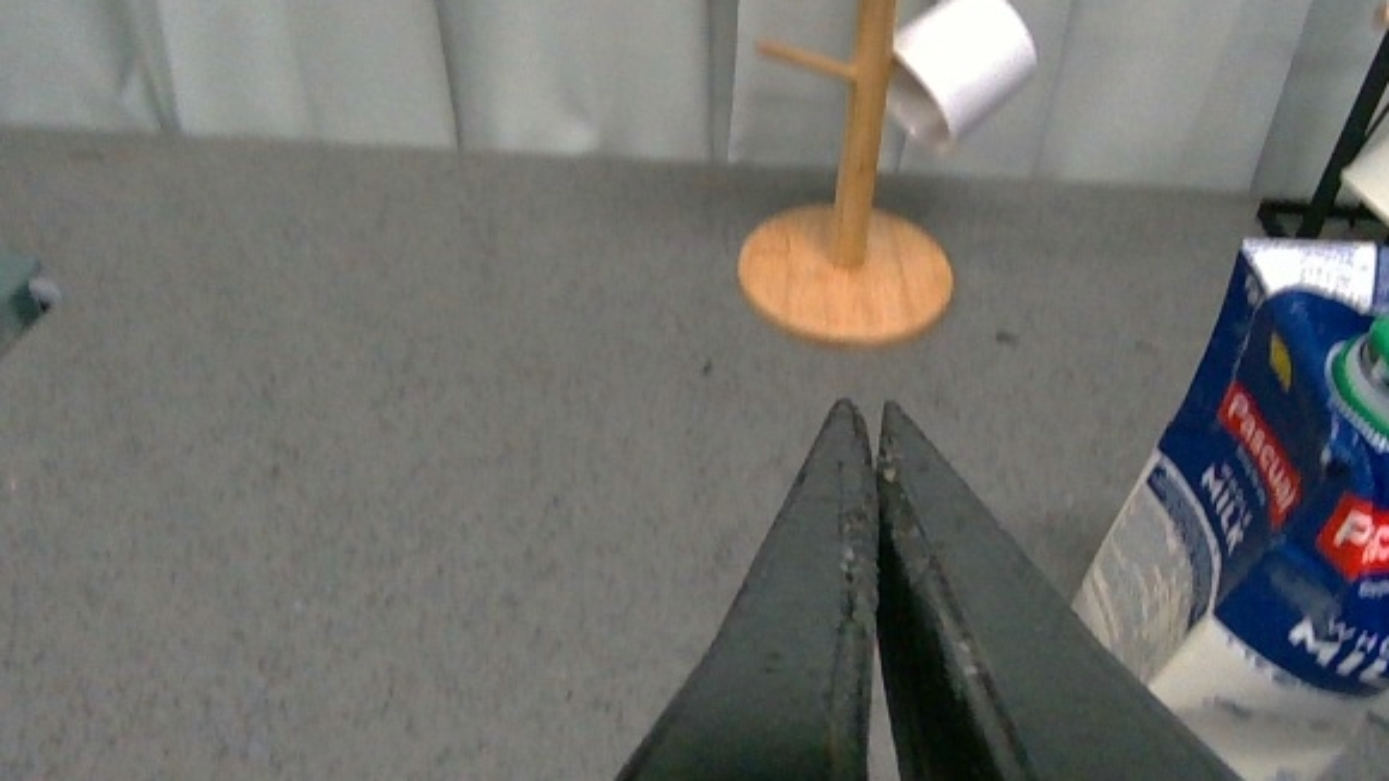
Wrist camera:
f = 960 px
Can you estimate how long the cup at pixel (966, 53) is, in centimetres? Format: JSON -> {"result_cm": 8.9}
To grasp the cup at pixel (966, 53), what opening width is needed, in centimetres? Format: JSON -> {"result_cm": 6.2}
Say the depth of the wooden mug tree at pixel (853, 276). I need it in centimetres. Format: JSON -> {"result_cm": 57.2}
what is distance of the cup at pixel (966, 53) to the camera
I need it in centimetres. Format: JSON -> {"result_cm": 49.8}
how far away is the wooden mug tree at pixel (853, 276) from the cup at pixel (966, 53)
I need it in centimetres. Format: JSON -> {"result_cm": 14.8}
